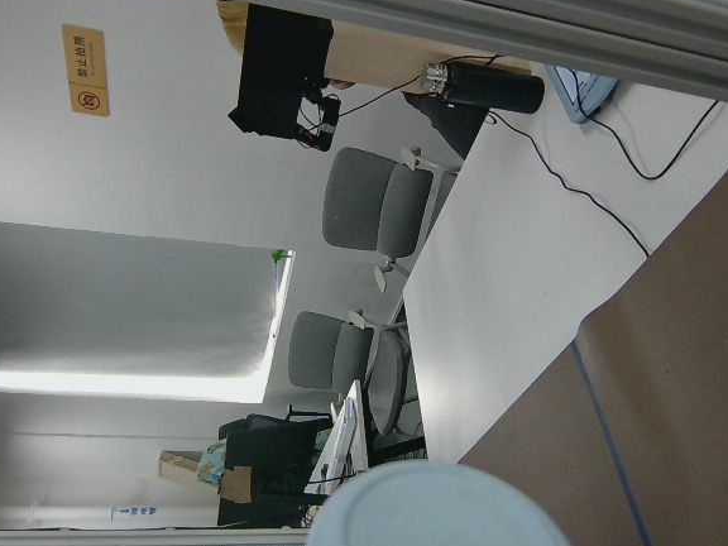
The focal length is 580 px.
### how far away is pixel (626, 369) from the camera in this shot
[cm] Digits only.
65.1

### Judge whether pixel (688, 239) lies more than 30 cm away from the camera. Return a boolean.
true

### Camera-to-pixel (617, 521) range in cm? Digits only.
64.3

